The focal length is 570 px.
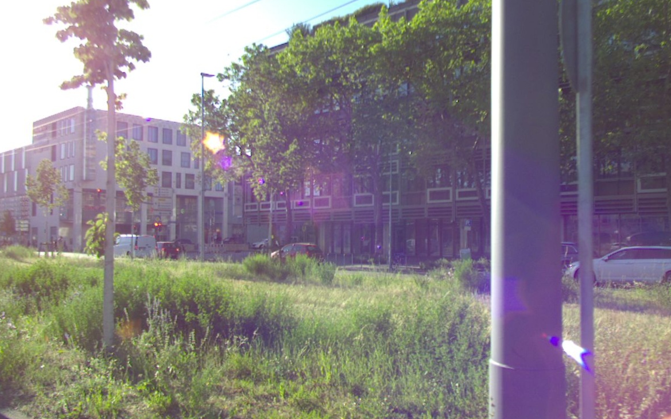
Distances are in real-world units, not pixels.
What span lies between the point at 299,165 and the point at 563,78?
18.6m

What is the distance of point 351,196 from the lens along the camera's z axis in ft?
168

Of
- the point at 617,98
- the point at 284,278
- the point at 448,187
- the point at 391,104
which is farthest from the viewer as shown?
the point at 448,187

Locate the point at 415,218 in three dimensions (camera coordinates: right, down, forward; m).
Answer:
(6.32, 0.70, 45.27)

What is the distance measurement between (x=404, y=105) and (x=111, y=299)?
27.6 meters

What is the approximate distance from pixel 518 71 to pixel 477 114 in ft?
90.6

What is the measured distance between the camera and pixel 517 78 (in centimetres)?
289

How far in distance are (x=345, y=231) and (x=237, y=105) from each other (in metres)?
16.8

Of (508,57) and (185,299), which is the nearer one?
(508,57)

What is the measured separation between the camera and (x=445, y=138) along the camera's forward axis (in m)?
31.1

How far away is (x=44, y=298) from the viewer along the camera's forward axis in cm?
983

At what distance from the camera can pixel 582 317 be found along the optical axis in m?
8.40

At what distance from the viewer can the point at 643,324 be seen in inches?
327

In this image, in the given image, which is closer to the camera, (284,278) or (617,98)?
(284,278)

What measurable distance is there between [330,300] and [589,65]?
384 inches

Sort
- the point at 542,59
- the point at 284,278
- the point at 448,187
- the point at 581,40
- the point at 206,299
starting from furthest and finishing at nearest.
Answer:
the point at 448,187 > the point at 284,278 > the point at 206,299 > the point at 542,59 > the point at 581,40

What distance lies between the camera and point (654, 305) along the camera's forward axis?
10512 mm

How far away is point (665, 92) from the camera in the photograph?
29602mm

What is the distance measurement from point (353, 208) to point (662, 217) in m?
23.4

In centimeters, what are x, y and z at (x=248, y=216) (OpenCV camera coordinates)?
(-893, 69, 5894)

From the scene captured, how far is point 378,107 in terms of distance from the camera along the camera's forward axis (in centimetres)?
3543

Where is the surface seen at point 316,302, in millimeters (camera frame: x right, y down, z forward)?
(-363, 1750, 11033)

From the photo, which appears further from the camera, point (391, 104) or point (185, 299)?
point (391, 104)
